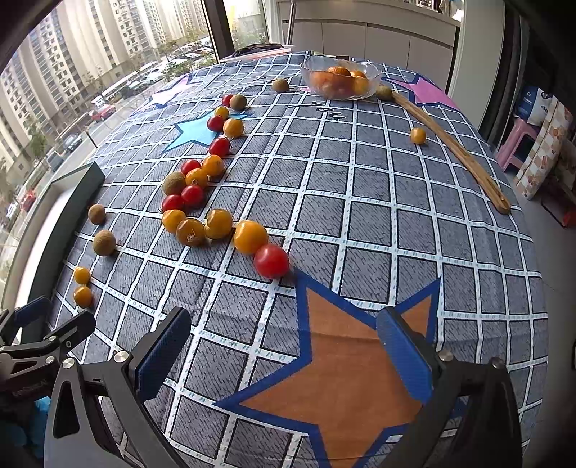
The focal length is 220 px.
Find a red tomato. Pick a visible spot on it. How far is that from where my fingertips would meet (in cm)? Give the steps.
Where the fingertips would meet: at (284, 307), depth ≈ 12.9 cm
Red tomato: at (271, 260), depth ≈ 13.3 cm
Ahead = object depth - fingertip depth = 13.3 - 12.9 = 0.4 cm
Right of the fingertips ≈ -0.8 cm
Down from the fingertips ≈ -2.8 cm
Straight-line distance = sqrt(ahead^2 + right^2 + down^2) = sqrt(0.4^2 + (-0.8)^2 + (-2.8)^2) = 2.9 cm
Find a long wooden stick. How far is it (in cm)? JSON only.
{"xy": [457, 151], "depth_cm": 18.3}
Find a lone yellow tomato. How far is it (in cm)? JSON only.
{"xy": [417, 135], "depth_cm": 19.3}
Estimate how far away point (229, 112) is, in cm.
27.6
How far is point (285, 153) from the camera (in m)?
0.207
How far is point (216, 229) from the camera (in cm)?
15.3
